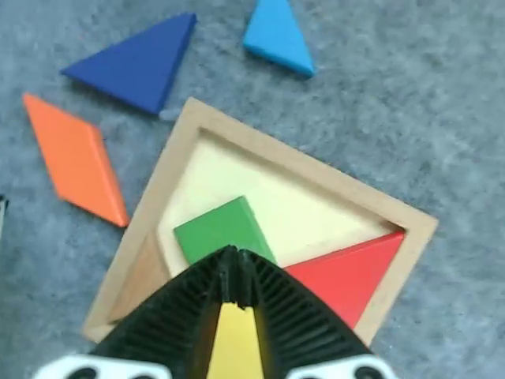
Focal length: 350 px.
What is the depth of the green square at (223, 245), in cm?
15.6
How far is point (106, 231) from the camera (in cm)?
17.0
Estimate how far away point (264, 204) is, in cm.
16.1
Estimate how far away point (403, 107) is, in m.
0.156
